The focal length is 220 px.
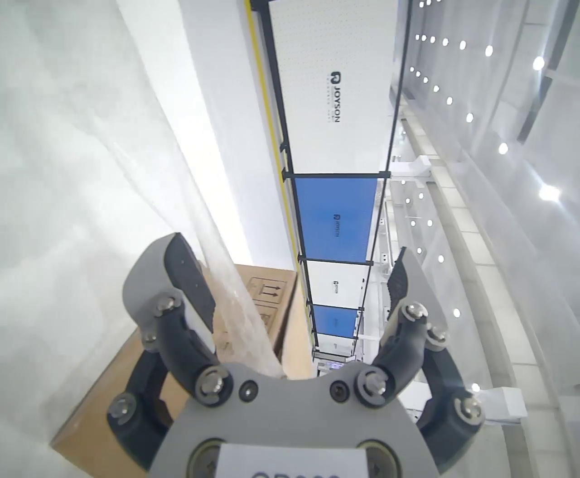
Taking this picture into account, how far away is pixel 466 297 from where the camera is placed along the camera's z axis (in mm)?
5141

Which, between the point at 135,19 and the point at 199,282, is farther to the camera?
the point at 135,19

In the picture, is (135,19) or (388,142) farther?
(388,142)

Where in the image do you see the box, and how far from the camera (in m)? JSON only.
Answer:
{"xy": [267, 298], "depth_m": 0.255}

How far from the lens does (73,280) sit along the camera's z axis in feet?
0.59

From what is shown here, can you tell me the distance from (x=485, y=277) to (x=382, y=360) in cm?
646.6

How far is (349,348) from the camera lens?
4.71 metres

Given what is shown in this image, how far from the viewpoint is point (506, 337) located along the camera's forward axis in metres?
4.09

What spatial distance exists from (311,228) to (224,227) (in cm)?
243.3

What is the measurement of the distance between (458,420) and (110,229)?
0.938 ft

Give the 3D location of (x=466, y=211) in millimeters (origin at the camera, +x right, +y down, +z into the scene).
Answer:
(4604, -753, 5609)

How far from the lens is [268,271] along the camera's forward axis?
289 mm

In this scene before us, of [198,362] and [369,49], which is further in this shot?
[369,49]

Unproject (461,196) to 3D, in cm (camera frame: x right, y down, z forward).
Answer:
(463.5, -119.6, 582.2)

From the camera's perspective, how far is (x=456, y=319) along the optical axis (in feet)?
17.21

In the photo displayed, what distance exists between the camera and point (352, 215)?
8.403 feet

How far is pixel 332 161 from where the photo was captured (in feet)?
7.14

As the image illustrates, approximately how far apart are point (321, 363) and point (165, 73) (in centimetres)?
572.1
